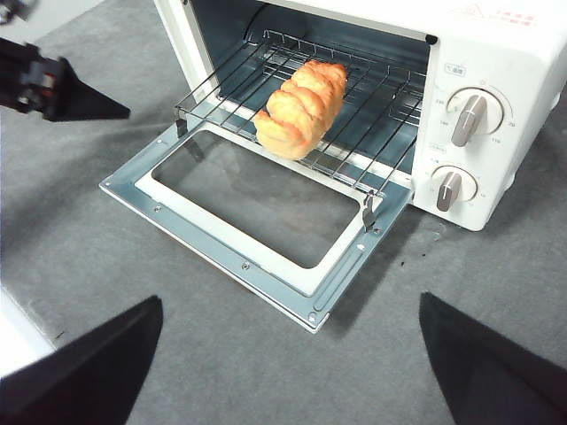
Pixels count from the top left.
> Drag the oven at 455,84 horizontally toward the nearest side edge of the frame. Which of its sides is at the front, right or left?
right
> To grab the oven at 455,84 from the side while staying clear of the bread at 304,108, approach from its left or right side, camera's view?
right
